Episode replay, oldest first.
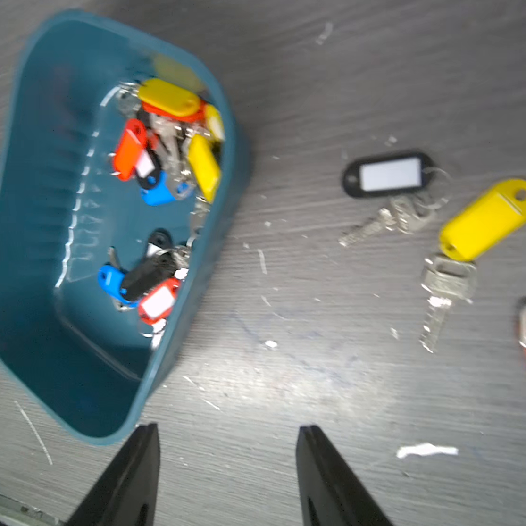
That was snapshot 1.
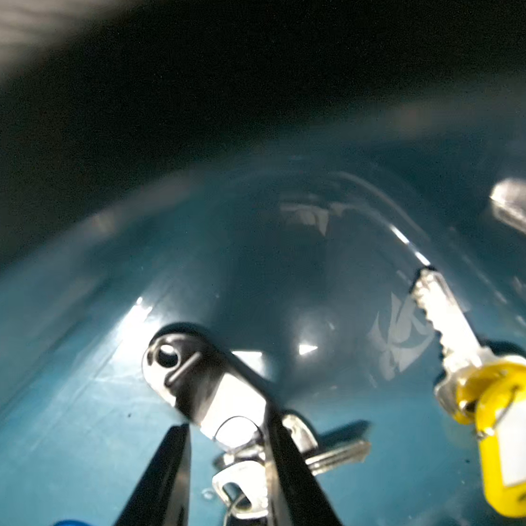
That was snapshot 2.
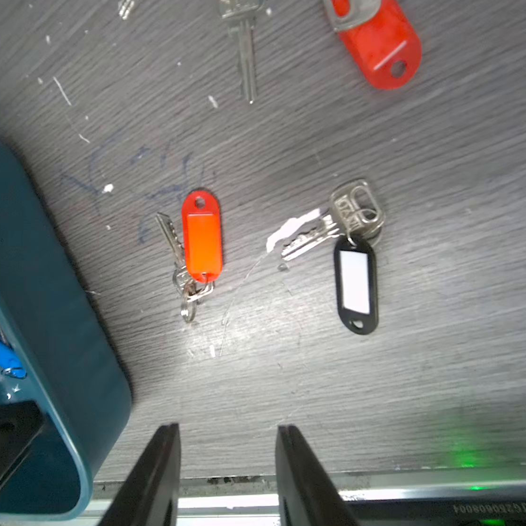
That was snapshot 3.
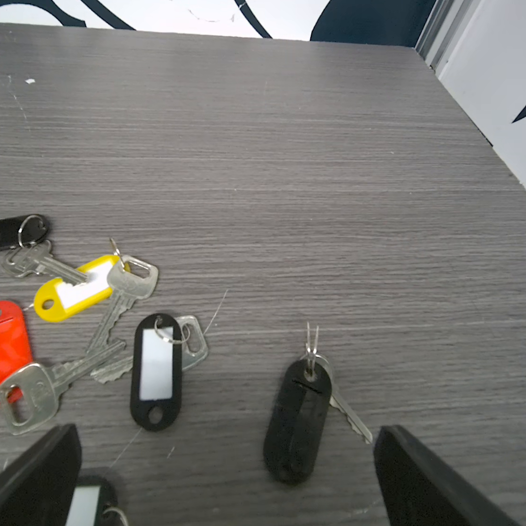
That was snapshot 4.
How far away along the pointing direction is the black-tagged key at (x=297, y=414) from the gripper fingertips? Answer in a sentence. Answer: The approach depth from the fingertips to the black-tagged key at (x=297, y=414) is about 3.4 cm.
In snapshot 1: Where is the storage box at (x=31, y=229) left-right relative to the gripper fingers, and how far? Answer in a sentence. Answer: The arm's lateral step to align the jaws with the storage box at (x=31, y=229) is 16.8 cm to the left.
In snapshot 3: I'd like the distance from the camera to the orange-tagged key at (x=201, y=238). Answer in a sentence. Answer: The orange-tagged key at (x=201, y=238) appears at a camera distance of 18.1 cm.
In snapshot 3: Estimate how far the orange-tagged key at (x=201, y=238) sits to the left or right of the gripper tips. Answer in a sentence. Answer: The TCP must translate sideways to align with the orange-tagged key at (x=201, y=238), by 2.2 cm to the left.
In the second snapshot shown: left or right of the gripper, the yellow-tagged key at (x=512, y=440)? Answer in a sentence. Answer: Horizontally, the yellow-tagged key at (x=512, y=440) is offset from the gripper to the right.
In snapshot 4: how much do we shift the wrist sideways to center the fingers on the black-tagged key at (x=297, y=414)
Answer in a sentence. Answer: Seen from the wrist camera, the black-tagged key at (x=297, y=414) is offset from the fingertips by 2.5 cm to the right.
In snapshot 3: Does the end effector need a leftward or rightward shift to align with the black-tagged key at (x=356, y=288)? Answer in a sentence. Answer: Aligning the TCP with the black-tagged key at (x=356, y=288) requires a shift to the right.
